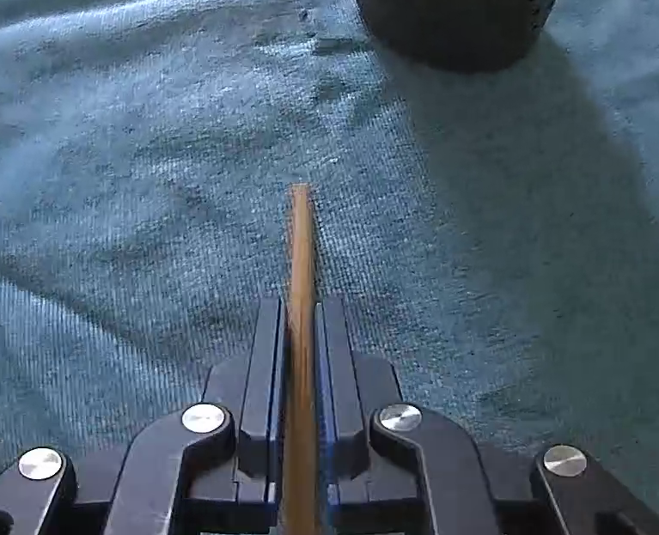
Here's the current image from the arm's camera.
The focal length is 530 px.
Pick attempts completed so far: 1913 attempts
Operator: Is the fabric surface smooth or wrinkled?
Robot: Somewhat wrinkled
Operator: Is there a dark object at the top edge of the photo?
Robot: Yes, there is
Operator: Roughly how far is the spot at pixel 497,337 from the spot at pixel 188,501 in the actual scene? Answer in a sentence.
Robot: A straight line from the spot at pixel 497,337 to the spot at pixel 188,501 would be 9.4 centimeters long.
Operator: Depth estimate for the spot at pixel 497,337, please. Answer in a sentence.
Robot: The spot at pixel 497,337 has a depth from the camera of 13.7 centimeters.
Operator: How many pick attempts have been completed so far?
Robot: 1913 attempts
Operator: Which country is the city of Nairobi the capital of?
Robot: Nairobi is the capital of Kenya.
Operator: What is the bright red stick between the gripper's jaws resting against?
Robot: The stick between the jaws is not bright red; it is a brownish, wood-like colour.
